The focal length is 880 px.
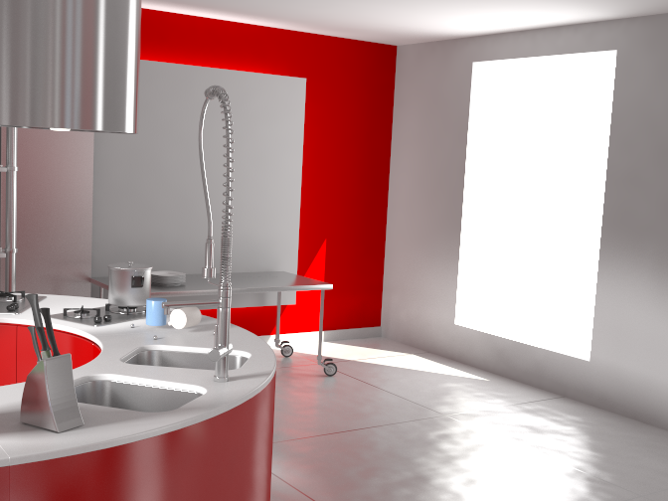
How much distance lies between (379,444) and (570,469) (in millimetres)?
1049

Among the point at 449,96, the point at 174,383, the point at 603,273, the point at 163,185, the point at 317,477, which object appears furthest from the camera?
the point at 449,96

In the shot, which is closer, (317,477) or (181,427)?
(181,427)

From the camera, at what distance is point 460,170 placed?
7093 millimetres

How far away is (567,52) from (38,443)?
5.02 meters

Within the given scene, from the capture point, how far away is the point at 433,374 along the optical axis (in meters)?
6.69

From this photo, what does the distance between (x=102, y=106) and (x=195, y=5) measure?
114 inches

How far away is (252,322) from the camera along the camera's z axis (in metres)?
7.29

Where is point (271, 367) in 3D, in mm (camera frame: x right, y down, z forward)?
(-210, 395, 2983)

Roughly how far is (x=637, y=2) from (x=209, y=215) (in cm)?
350

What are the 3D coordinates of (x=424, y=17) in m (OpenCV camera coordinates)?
(0.64, -1.63, 6.17)

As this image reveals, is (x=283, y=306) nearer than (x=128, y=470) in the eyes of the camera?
No

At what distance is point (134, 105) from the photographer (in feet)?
12.2

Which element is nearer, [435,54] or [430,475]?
[430,475]

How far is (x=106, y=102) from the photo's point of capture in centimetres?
356

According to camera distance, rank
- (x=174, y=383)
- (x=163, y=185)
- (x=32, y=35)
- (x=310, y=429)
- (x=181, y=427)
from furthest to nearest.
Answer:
1. (x=163, y=185)
2. (x=310, y=429)
3. (x=32, y=35)
4. (x=174, y=383)
5. (x=181, y=427)

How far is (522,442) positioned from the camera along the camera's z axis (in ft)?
16.8

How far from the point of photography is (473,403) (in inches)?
234

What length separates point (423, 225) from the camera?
7.49 metres

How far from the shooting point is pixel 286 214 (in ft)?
22.9

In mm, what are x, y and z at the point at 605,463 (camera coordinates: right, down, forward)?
(1501, 1177, 4825)

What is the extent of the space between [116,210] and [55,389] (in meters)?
4.14

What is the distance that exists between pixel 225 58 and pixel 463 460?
3.72 metres
